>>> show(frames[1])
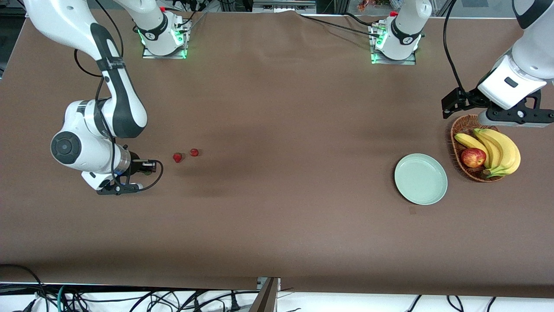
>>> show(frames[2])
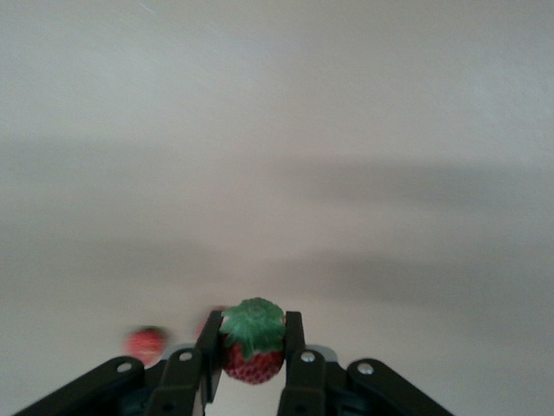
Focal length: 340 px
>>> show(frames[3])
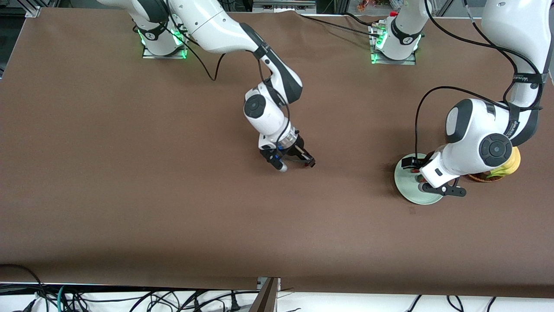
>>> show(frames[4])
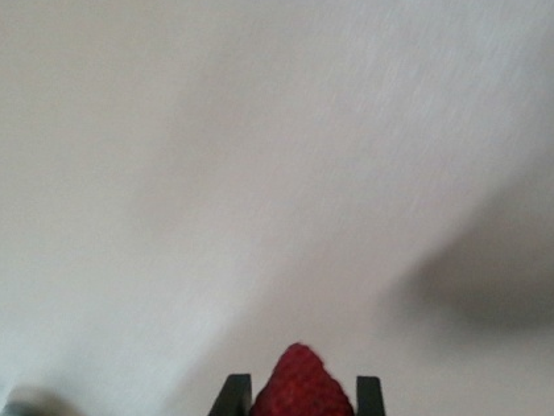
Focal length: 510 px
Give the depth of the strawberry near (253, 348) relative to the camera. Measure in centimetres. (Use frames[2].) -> 12.5
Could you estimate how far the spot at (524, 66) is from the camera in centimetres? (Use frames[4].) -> 15.2
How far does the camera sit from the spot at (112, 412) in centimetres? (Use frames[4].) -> 37.9
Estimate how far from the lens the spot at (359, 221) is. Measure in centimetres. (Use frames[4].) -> 20.5
